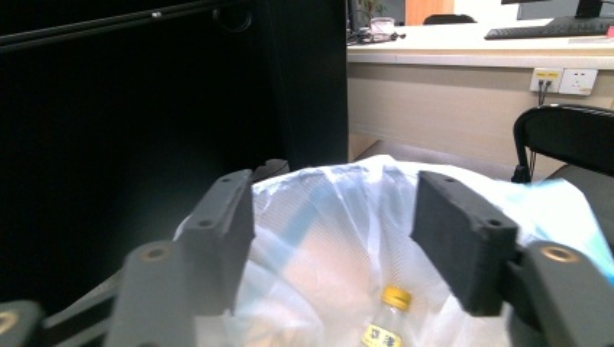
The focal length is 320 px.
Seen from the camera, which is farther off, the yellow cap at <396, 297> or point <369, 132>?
point <369, 132>
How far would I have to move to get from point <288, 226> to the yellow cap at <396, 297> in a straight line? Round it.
5 inches
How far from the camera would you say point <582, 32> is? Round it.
46 inches
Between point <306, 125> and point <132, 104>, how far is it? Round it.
30 inches
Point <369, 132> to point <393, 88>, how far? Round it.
12 inches
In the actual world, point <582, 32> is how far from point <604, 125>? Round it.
33 inches
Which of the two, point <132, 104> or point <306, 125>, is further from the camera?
point <306, 125>
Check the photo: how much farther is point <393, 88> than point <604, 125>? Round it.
38 inches
